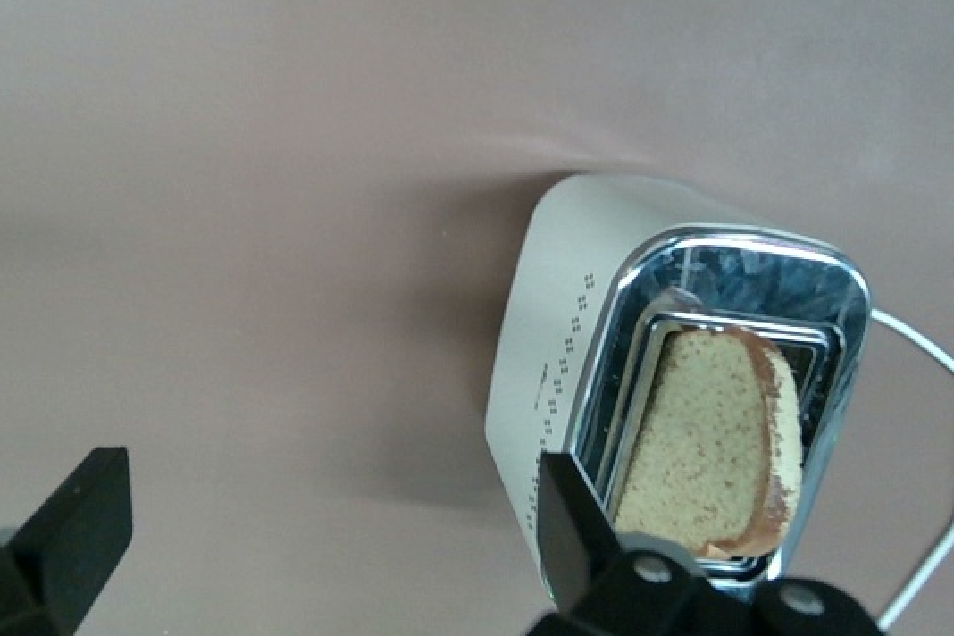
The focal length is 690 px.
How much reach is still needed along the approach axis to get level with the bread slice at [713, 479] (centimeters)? 14.6 cm
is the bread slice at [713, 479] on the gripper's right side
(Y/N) Y
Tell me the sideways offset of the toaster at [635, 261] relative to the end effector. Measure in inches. 5.6 in right
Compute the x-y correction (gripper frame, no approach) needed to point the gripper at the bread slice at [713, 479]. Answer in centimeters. 16.4 cm right, 8.1 cm down
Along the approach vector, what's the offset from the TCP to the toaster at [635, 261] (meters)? 0.196 m
